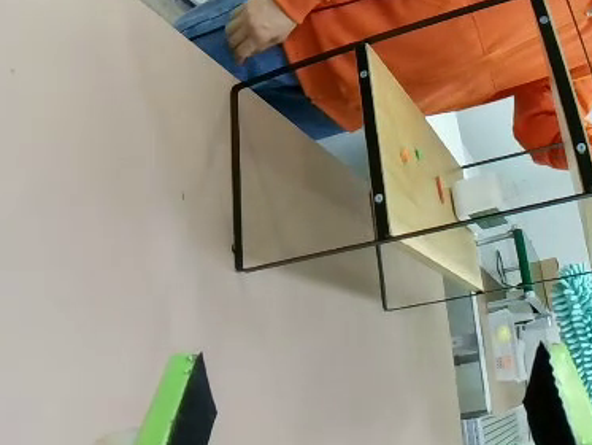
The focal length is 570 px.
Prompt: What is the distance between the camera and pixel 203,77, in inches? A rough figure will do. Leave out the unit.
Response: 23

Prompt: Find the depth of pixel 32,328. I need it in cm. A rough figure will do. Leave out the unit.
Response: 32

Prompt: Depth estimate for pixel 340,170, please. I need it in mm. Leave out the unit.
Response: 844

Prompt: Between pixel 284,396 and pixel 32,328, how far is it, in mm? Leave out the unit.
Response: 304

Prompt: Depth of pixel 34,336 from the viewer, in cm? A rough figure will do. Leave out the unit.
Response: 32

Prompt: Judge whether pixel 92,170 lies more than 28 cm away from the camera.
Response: Yep

